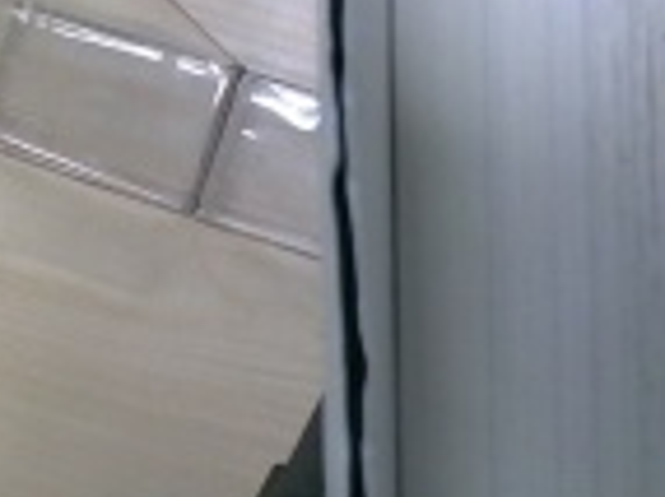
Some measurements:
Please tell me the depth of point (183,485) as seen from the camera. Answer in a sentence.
I'd say 312 mm.
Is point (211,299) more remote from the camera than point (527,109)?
Yes.
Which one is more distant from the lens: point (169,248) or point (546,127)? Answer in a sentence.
I'd go with point (169,248).
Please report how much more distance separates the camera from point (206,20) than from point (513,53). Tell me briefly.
Looks like 257 mm.
